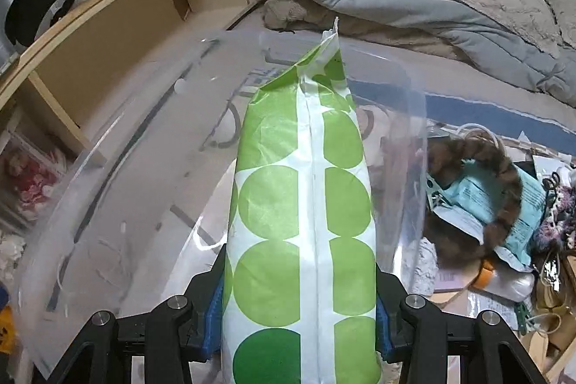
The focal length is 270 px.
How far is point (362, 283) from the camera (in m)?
0.079
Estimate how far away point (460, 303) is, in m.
0.271
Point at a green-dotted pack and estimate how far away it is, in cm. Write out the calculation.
Location: (302, 231)
Edges: (226, 244), (376, 233)
Apparent span = √((376 − 226)² + (244 − 233)²) = 150 px
Physical span ≈ 5.1 cm
Depth = focal length × physical span / apparent span = 270 × 5.1 / 150 = 9.2 cm
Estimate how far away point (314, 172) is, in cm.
9.4
